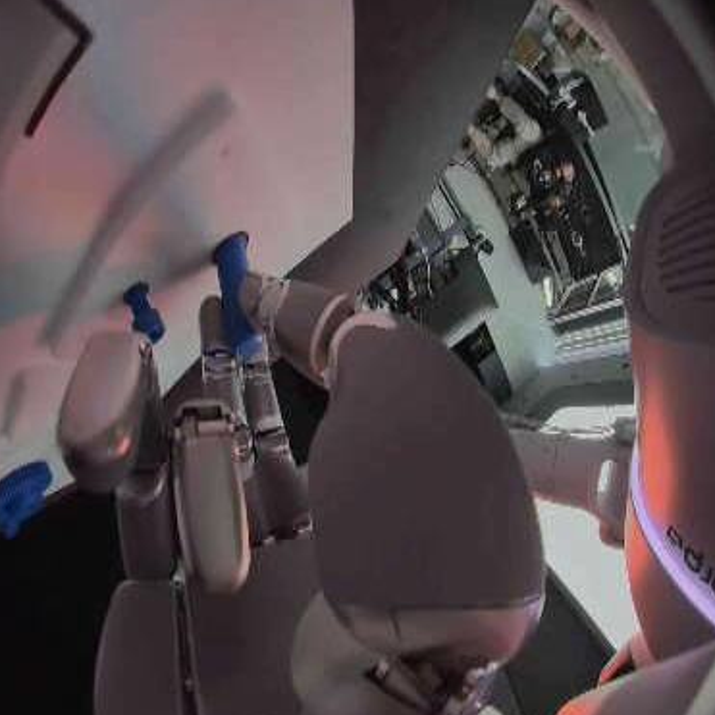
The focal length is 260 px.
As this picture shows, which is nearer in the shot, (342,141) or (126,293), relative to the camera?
(126,293)

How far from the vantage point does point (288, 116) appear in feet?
0.288

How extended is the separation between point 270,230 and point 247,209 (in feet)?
0.109

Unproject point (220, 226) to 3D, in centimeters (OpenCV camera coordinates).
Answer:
(-6.3, -5.1, 10.7)

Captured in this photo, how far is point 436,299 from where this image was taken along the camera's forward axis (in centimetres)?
152.2

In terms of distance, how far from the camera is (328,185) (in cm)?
15.7

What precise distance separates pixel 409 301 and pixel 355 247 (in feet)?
1.750

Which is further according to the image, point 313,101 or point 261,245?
point 261,245

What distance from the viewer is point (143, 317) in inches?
3.29

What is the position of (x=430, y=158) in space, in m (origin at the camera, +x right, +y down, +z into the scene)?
(0.077, -0.159, 0.232)

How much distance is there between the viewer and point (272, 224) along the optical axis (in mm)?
144

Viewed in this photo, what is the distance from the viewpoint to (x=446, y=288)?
151.2 cm

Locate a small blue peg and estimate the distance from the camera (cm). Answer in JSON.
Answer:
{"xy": [230, 274], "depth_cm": 11.4}

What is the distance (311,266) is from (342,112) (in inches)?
6.47

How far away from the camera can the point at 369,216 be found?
0.263m

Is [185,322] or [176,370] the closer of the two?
[185,322]

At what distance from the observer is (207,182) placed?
0.082m

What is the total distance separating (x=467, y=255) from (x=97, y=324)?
1681 millimetres
